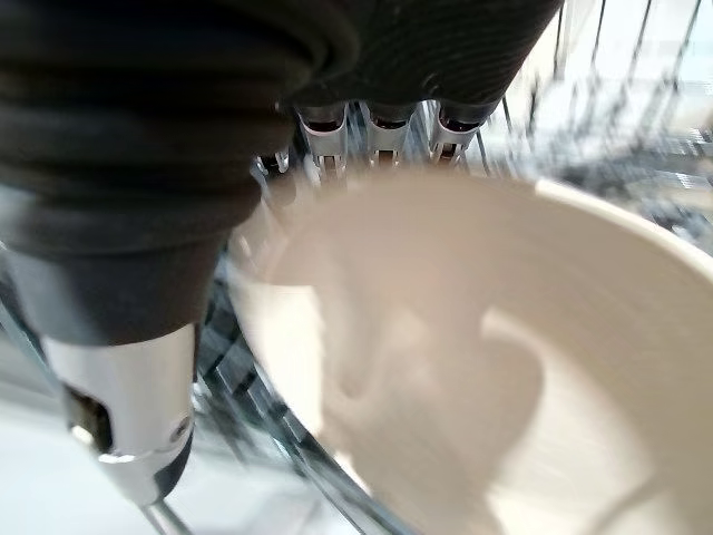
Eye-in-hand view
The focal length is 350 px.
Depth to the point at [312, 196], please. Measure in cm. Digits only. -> 13.1
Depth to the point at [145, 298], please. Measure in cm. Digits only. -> 6.5
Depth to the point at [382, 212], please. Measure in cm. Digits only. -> 13.0
